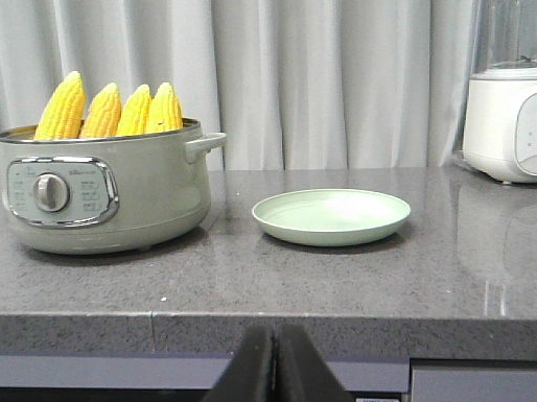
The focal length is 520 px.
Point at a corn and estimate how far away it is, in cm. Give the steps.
Pixel: (111, 110)
Edges: (89, 108), (120, 117)
Size in pixels = √((120 - 89)² + (117 - 108)²) = 32 px
Actual size ≈ 4.1 cm
Distance = focal length · actual size / size in pixels = 520 · 4.1 / 32 = 66.6 cm
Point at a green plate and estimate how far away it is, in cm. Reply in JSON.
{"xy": [331, 216], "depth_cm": 69.3}
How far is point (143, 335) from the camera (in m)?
0.46
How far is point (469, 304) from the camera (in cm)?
44.5
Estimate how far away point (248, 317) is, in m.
0.44
